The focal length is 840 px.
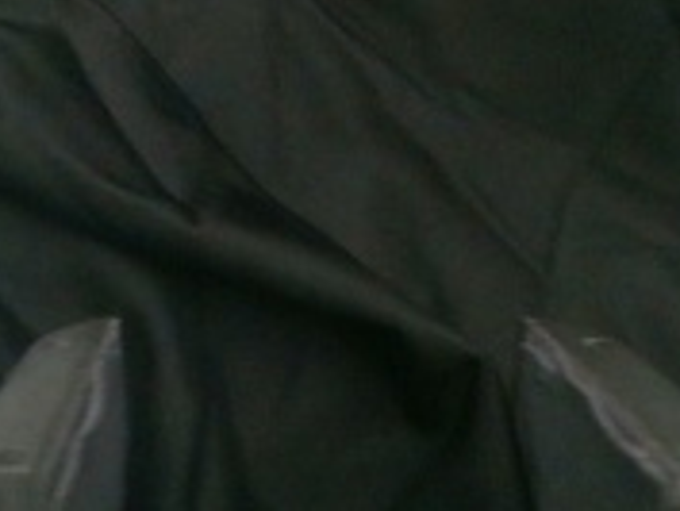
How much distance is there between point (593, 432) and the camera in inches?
3.20

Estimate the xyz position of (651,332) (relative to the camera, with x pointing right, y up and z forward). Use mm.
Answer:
(42, -11, 120)

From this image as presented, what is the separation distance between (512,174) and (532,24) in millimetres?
26

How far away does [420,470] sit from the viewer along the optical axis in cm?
9.9

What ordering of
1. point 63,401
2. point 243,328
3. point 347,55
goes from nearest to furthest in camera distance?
point 63,401, point 243,328, point 347,55

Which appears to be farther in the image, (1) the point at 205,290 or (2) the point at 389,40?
(2) the point at 389,40

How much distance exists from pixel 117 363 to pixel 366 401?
0.031 meters

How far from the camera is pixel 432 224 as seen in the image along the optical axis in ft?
0.398

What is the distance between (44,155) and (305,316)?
41 millimetres

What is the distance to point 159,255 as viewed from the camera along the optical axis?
0.107 metres

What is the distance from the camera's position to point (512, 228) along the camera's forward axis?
12.4cm

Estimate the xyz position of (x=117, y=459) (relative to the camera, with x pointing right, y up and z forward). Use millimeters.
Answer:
(-24, -22, 87)

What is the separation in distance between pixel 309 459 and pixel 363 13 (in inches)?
2.93

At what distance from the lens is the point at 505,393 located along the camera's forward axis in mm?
106

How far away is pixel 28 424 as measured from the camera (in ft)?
0.232

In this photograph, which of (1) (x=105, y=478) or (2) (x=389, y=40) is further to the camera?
(2) (x=389, y=40)

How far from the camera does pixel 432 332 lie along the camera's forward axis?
4.25 inches

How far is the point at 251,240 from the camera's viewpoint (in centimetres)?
11.0

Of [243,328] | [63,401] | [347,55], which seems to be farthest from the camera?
[347,55]

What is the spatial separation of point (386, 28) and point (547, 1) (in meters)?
0.025

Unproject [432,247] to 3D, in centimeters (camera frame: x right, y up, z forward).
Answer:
(1.2, 0.1, 11.9)

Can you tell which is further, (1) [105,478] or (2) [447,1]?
(2) [447,1]

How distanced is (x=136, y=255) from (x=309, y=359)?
0.087 feet
